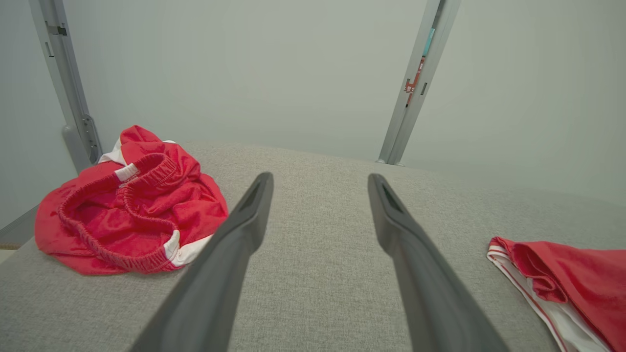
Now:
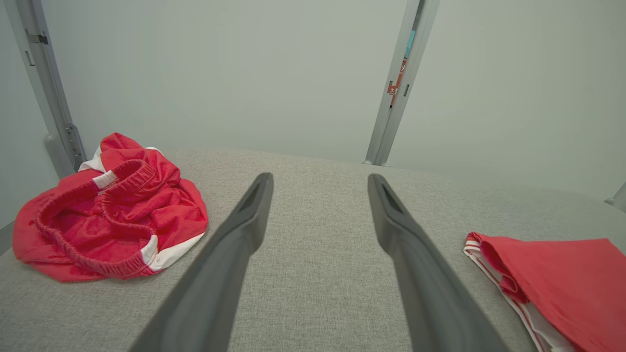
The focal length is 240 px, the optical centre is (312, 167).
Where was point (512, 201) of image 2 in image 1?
[534, 205]
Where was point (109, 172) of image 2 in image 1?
[131, 165]
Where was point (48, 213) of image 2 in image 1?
[70, 205]
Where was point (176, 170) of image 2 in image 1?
[196, 164]
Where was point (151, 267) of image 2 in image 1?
[174, 262]
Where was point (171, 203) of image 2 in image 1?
[192, 198]
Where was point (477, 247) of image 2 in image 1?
[501, 253]
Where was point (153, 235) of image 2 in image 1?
[176, 230]
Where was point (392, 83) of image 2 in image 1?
[409, 81]
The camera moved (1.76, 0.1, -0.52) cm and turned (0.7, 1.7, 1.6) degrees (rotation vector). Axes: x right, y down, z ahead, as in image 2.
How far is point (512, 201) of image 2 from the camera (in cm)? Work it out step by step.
Match in image 1: (534, 205)
Lens distortion: too large to triangulate
Depth: about 43.2 cm
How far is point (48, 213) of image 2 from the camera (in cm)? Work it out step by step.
Match in image 1: (70, 205)
Lens distortion: too large to triangulate
Depth: about 22.0 cm
